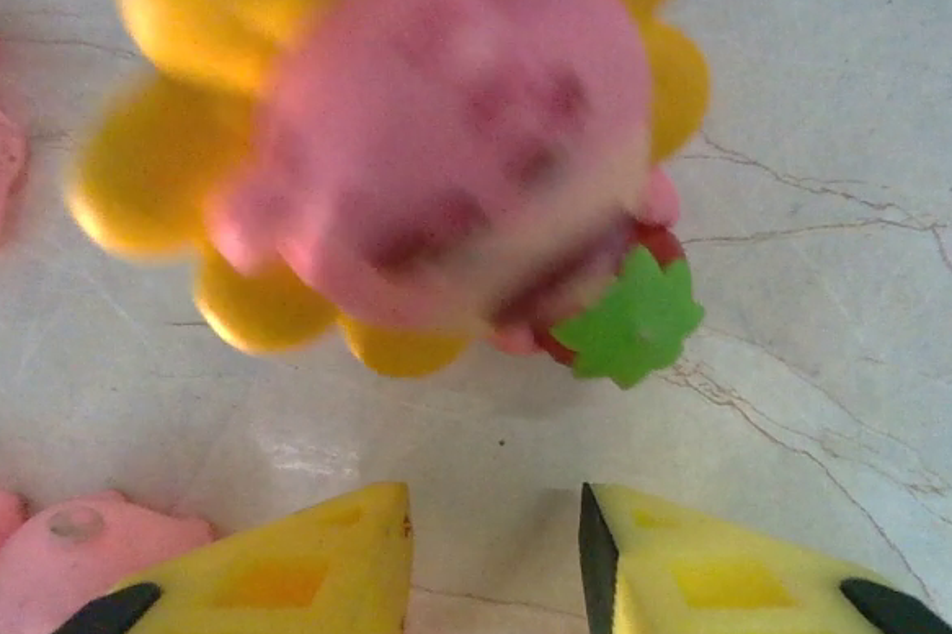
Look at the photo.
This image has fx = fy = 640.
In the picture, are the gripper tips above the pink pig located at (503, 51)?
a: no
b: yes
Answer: a
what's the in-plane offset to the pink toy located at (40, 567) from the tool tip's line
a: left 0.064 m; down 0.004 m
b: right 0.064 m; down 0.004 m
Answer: a
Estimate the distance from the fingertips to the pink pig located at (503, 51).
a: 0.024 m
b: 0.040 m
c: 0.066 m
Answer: c
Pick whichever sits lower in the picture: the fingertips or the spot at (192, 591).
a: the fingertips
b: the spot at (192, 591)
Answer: b
